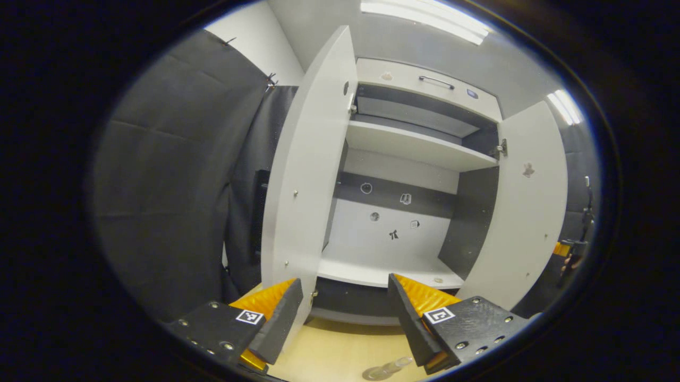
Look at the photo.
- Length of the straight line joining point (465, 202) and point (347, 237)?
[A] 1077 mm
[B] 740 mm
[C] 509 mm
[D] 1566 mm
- [C]
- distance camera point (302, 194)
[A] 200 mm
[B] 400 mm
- [A]
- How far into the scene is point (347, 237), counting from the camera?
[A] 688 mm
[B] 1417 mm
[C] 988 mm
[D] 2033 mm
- [A]
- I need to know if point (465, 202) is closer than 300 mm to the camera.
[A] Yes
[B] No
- [B]
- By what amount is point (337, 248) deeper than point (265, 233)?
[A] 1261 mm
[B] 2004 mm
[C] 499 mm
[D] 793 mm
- [C]
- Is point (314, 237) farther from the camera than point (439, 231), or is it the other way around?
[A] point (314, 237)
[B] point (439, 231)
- [B]
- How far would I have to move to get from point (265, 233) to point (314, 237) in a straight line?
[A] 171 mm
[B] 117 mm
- [A]
